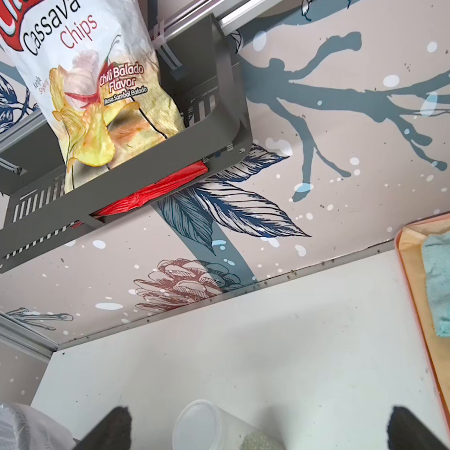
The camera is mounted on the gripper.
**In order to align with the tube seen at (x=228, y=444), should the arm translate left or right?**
Left

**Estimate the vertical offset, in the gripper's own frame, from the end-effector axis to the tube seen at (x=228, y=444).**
Down: 22.0 centimetres

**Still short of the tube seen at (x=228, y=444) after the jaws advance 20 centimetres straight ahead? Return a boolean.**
False

